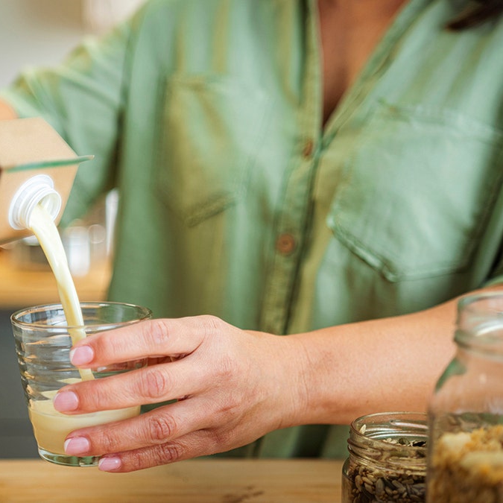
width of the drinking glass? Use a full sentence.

Width-wise, the drinking glass comes in at 7.6 cm.

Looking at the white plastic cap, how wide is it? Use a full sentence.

Measured across, the white plastic cap comes to 3.7 cm.

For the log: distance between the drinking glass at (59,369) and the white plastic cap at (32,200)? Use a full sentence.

The direct distance between the drinking glass at (59,369) and the white plastic cap at (32,200) works out to 10.6 cm.

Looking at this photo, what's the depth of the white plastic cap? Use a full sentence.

The white plastic cap sits 74.2 cm from the camera.

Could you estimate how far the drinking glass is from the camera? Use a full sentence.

The z-distance from the camera to the drinking glass is 72.5 cm.

